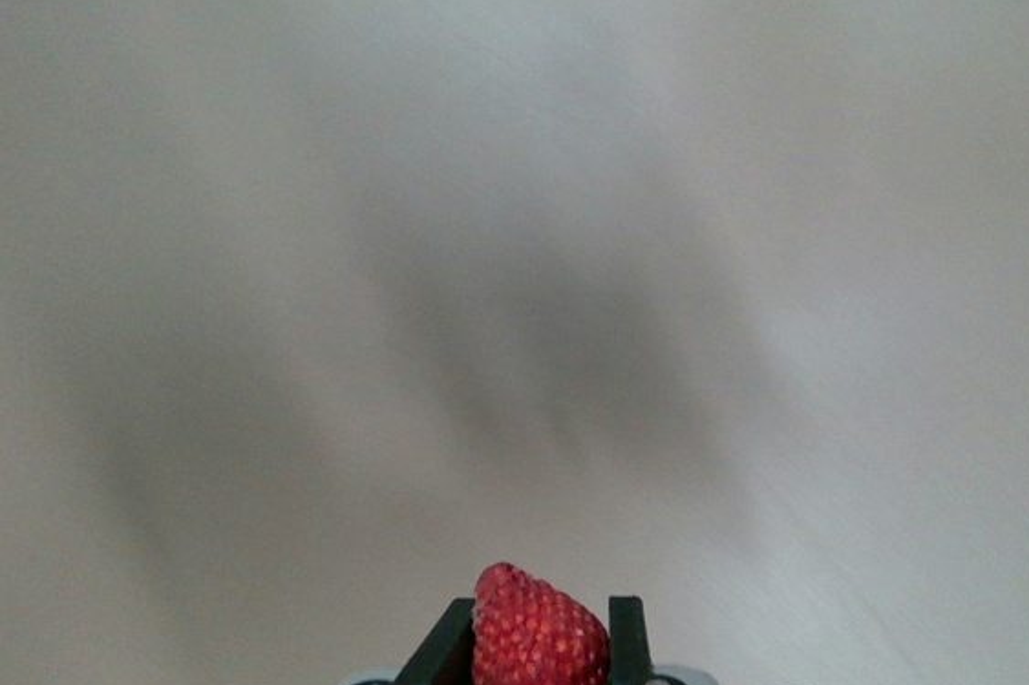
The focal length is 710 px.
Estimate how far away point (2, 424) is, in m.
0.28
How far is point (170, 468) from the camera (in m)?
0.28
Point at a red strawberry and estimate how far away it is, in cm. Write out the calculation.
Pixel: (541, 647)
Edges: (474, 662), (607, 662)
Apparent size = 607 - 474 = 133 px
Real size ≈ 2.5 cm
Depth = focal length · real size / apparent size = 710 · 2.5 / 133 = 13.3 cm
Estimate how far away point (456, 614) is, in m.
0.15
